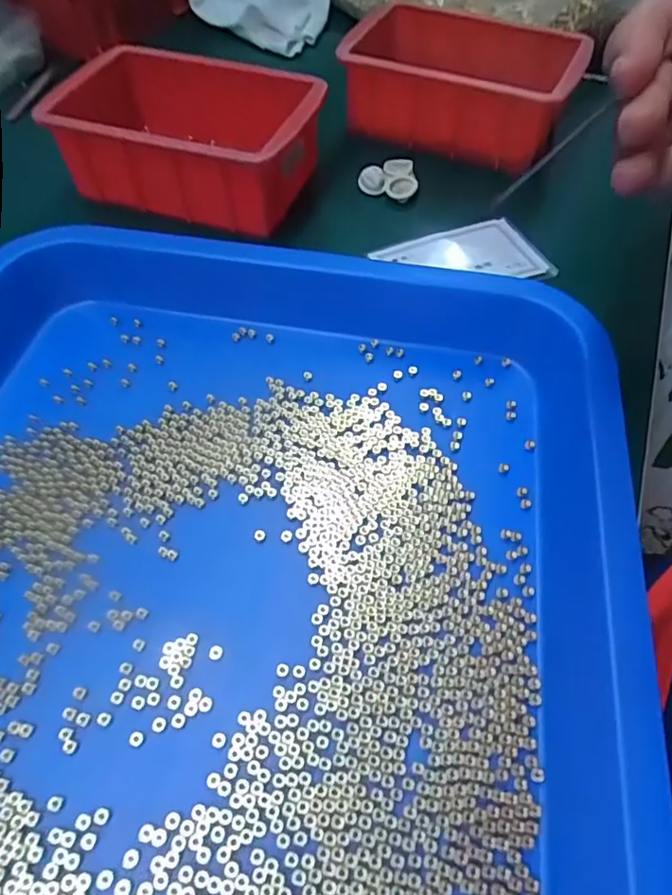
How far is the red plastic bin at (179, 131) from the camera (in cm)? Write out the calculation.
Endpoints: (33, 111), (316, 162)
True size ≈ 17.7 cm
Apparent size = sqrt((316 - 33)^2 + (162 - 111)^2) = 288 px
Focal length ≈ 560 px
Depth = focal length * true size / apparent size = 560 * 17.7 / 288 = 34.4 cm
